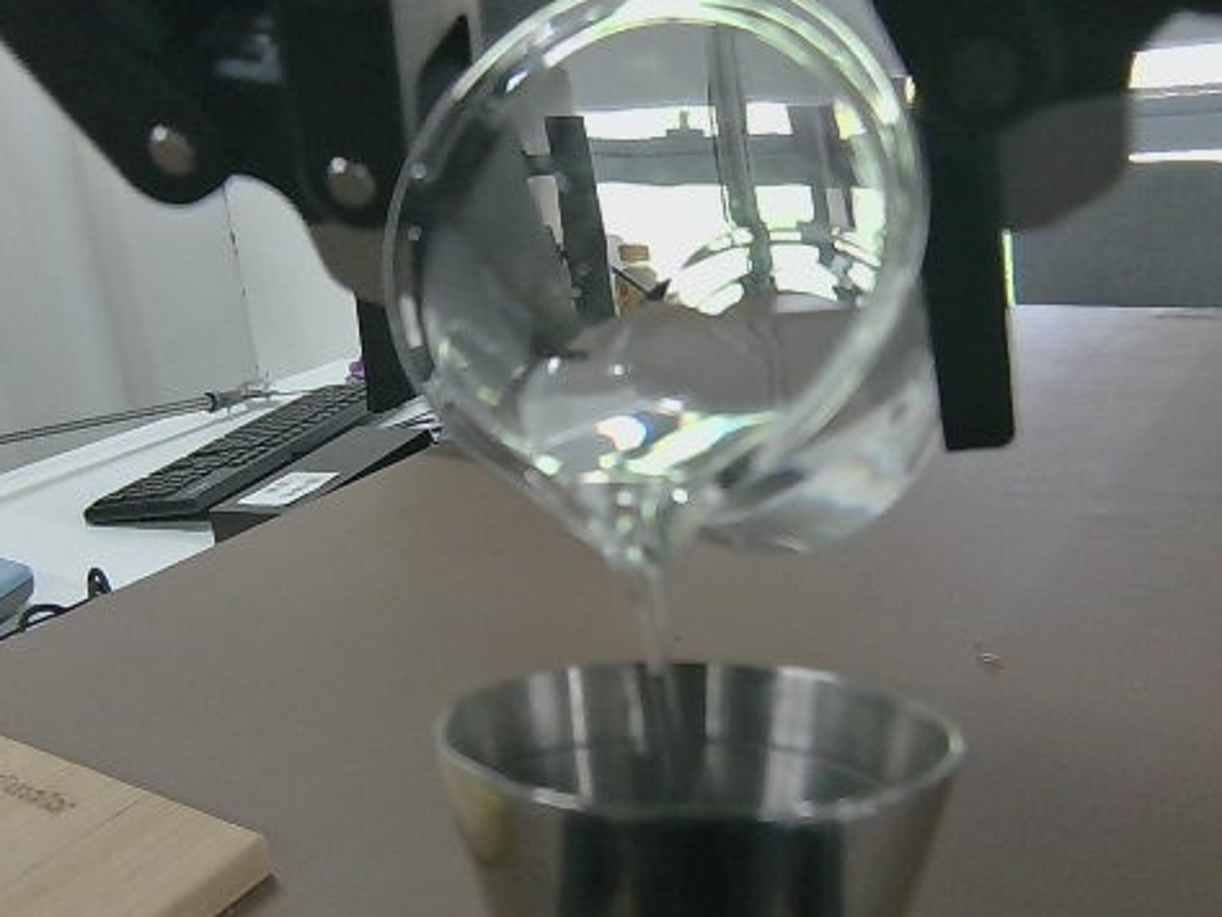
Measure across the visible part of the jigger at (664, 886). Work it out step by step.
True size ≈ 3.5 cm
Endpoints: (481, 886), (913, 886)
Size in the image = 913 - 481 = 432 px
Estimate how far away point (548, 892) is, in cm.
9.2
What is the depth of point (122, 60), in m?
0.113
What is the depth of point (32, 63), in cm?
11.4
